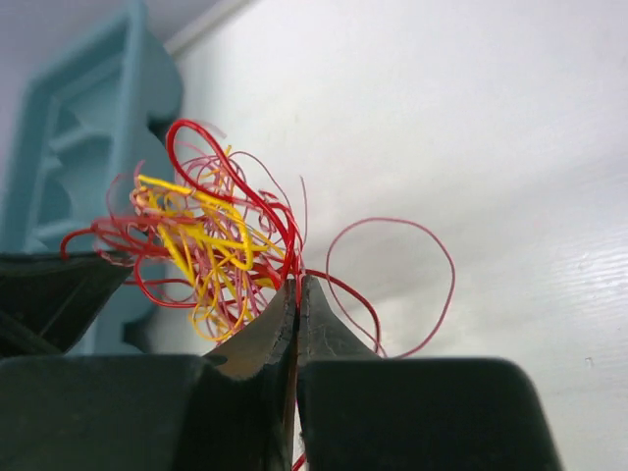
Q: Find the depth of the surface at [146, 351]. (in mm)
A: around 414 mm
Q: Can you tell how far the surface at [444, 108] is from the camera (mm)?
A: around 296 mm
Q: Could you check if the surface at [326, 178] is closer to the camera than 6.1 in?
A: no
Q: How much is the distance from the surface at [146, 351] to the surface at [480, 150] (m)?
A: around 0.378 m
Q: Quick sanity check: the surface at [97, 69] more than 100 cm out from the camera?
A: no
